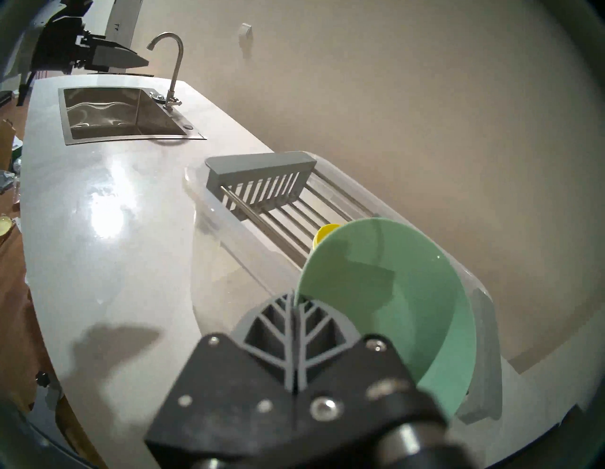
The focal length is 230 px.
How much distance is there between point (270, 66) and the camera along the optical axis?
1.150 meters

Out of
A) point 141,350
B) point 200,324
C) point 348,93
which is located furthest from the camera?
point 348,93

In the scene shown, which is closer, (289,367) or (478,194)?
(289,367)

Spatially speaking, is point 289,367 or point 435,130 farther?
point 435,130

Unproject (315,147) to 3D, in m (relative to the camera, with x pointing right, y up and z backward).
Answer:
(0.083, 0.423, -1.140)

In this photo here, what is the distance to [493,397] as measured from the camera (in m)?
0.167

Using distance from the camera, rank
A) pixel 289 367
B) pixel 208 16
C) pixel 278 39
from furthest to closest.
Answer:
1. pixel 208 16
2. pixel 278 39
3. pixel 289 367

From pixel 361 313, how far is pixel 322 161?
0.305 metres

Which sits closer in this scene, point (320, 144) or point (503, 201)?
point (503, 201)

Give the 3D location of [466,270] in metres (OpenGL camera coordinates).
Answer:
(0.273, -0.064, -0.346)

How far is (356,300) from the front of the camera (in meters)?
0.179

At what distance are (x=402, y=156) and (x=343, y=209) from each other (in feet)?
2.249

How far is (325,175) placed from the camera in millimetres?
402

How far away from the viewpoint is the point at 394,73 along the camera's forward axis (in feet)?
2.729

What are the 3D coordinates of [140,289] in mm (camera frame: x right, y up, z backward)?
(-249, -90, -335)

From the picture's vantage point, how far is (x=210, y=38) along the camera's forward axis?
1332mm

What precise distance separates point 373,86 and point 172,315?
105.3 centimetres

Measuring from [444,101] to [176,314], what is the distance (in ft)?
3.419

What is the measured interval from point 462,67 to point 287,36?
83.3cm

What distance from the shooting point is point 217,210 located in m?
0.198

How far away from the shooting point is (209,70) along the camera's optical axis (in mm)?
1418

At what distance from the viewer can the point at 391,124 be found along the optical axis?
2.963 ft

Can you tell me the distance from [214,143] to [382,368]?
0.891m
